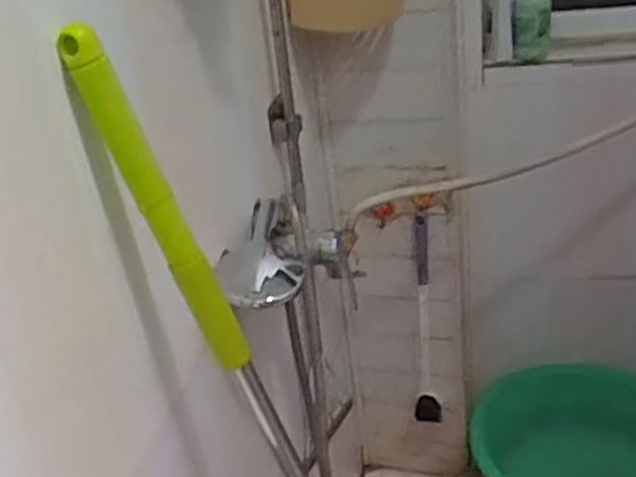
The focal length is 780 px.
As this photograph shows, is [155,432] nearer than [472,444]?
Yes

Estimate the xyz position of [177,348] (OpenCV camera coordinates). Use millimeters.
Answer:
(-145, 114, 797)

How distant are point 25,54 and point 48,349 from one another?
0.761 ft

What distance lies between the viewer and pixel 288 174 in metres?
1.17

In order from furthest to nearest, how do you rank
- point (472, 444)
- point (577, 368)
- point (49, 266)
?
point (577, 368)
point (472, 444)
point (49, 266)

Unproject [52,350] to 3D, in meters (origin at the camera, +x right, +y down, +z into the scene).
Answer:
(-0.216, 0.091, 0.624)

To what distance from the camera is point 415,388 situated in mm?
1664

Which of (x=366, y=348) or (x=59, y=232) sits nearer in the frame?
(x=59, y=232)

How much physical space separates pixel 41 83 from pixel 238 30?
492mm

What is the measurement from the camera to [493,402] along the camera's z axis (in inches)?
68.40

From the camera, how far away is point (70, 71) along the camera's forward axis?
23.54 inches

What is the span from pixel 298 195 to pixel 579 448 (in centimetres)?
85.2

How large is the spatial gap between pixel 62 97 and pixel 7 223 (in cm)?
11.0

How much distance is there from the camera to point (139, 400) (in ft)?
2.41

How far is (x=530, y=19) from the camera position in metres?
1.43

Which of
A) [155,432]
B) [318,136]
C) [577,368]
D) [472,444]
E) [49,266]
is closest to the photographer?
[49,266]

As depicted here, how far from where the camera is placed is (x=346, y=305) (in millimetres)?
1625

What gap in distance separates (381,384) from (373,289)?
0.660ft

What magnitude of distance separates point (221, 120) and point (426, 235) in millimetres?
639

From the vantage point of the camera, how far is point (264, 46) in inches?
43.59

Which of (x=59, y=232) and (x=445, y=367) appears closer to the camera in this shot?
(x=59, y=232)

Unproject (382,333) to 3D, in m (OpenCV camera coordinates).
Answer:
(0.143, 0.209, 1.716)

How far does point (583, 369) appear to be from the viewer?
184.8 cm
